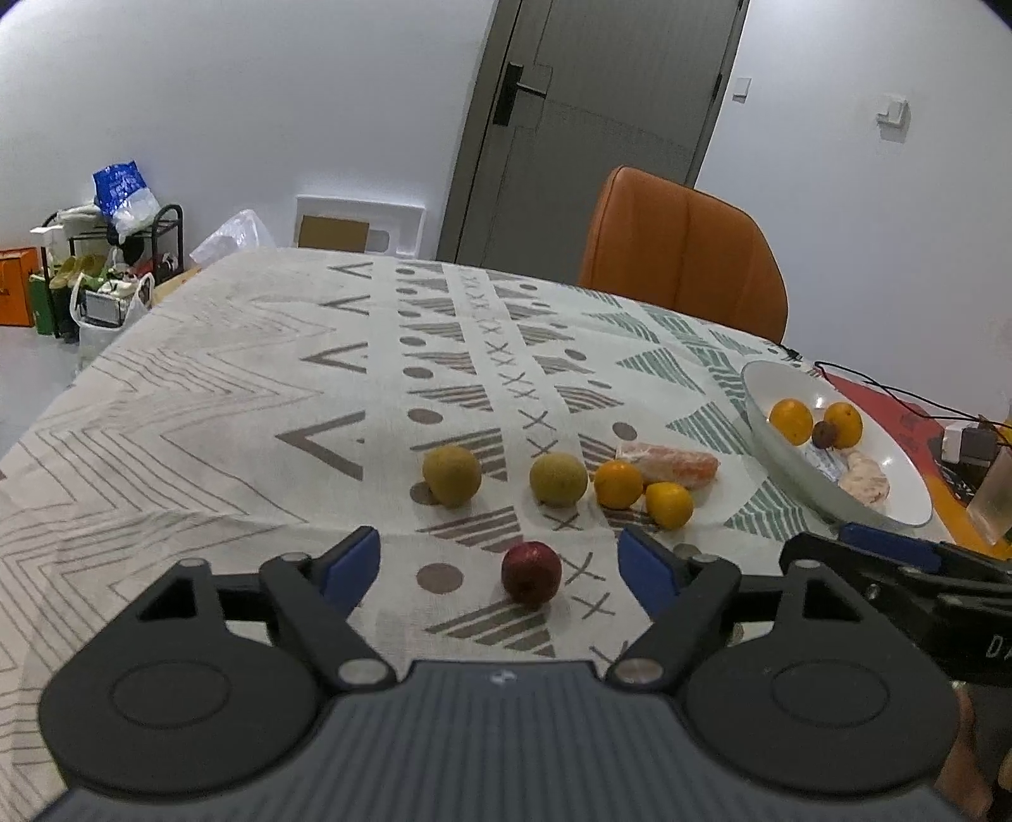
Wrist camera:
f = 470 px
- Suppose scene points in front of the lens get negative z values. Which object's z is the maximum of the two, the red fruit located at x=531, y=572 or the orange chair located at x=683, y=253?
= the red fruit
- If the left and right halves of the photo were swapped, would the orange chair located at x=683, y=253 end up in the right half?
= no
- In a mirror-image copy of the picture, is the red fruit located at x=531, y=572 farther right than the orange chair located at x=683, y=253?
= yes
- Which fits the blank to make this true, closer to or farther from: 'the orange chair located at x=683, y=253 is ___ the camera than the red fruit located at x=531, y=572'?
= farther from
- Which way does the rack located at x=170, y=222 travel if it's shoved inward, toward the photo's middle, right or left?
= right
